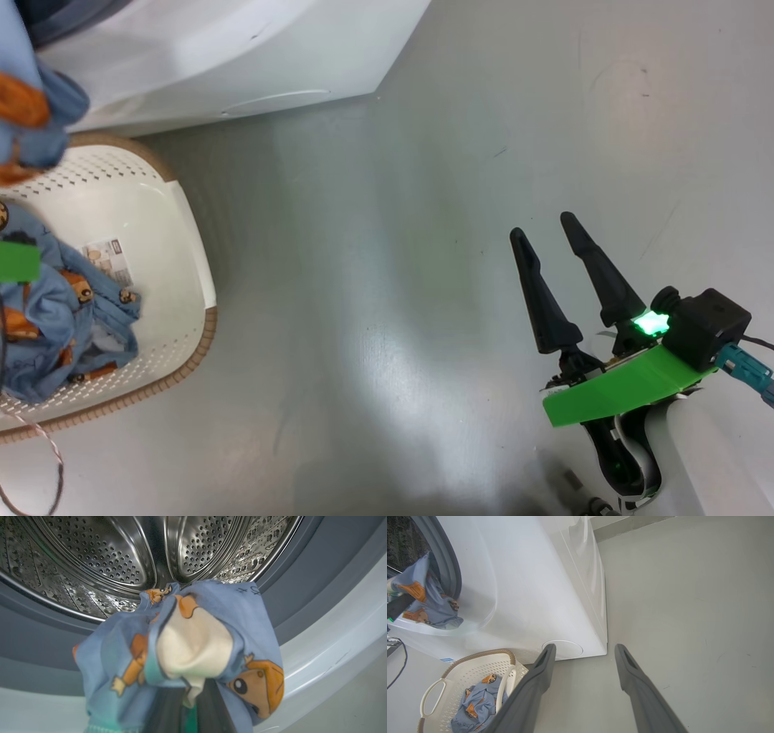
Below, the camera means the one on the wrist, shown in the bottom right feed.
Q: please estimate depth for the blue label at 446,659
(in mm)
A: 491 millimeters
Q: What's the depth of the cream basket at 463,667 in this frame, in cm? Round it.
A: 45 centimeters
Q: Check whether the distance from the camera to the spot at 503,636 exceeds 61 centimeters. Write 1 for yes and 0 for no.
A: 0
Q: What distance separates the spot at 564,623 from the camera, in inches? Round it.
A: 12 inches
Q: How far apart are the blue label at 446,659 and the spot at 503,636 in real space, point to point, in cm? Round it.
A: 33 centimeters
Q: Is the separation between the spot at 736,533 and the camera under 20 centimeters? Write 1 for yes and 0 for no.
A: 0
